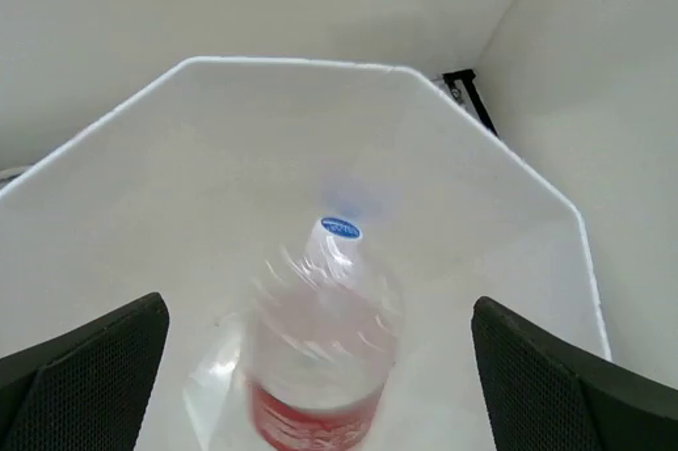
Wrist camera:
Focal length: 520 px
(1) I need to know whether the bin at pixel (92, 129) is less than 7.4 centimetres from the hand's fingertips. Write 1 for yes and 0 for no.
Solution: 0
